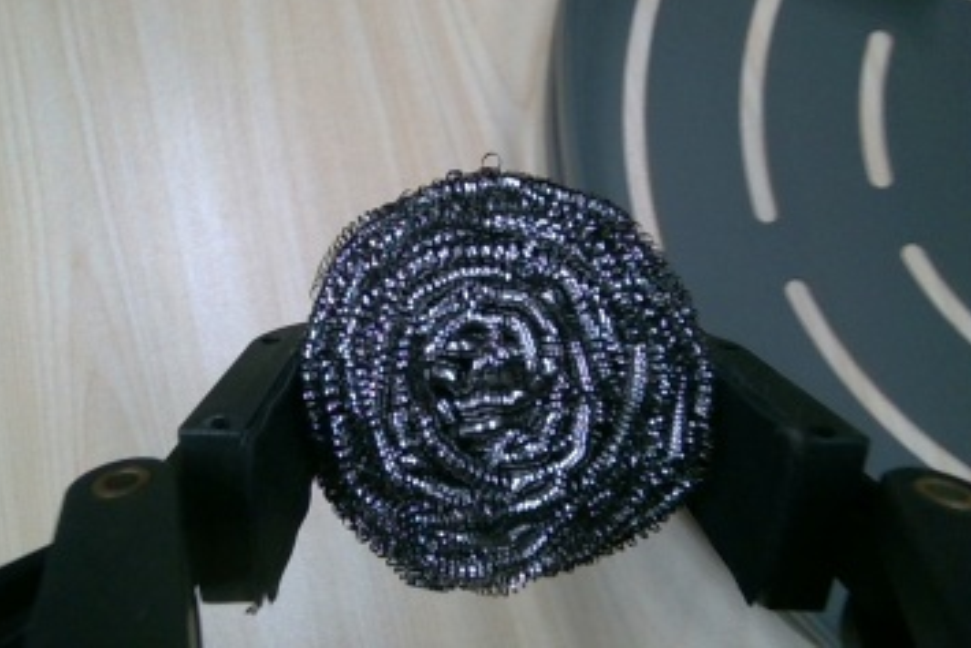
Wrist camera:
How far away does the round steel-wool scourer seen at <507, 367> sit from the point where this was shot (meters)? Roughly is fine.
0.06 meters
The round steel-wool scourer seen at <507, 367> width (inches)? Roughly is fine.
2 inches
